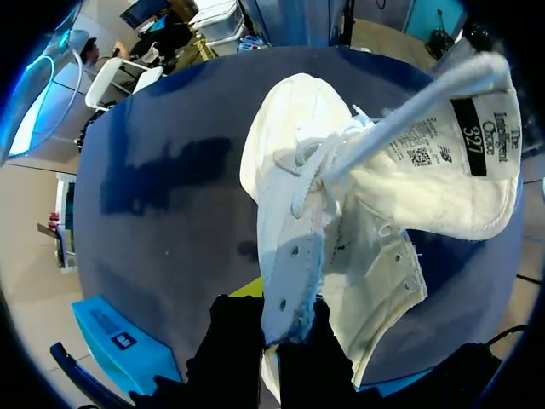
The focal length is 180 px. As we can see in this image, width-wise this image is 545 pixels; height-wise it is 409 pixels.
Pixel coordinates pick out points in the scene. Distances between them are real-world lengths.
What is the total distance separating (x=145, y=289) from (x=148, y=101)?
1.416 feet

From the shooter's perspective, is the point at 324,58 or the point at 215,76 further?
the point at 215,76

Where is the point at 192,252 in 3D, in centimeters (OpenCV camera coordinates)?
(-12.2, 6.9, 25.7)

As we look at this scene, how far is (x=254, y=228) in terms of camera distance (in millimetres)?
237

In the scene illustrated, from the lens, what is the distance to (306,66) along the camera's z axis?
0.230 m

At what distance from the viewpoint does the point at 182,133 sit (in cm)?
27.2

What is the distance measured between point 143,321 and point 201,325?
199mm

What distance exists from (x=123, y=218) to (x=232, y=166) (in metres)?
0.293

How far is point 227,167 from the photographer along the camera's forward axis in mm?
249

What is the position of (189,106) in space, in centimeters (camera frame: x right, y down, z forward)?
(-15.2, -19.0, 27.2)

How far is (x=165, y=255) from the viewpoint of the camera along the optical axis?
0.885 feet

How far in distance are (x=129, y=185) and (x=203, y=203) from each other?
0.213m

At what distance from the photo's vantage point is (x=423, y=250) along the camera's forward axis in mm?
184

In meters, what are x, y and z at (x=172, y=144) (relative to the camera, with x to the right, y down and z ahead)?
(-0.177, -0.116, 0.276)

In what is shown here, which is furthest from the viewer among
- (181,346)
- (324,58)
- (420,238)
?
(181,346)

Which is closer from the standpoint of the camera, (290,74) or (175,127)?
(290,74)

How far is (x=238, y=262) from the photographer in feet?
0.789

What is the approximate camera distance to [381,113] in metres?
0.205

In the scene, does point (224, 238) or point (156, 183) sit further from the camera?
point (156, 183)

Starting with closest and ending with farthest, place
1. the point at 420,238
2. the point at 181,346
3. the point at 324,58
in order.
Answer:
the point at 420,238, the point at 324,58, the point at 181,346

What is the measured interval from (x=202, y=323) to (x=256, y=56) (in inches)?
19.51

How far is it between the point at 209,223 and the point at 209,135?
138 millimetres

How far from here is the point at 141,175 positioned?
11.47 inches
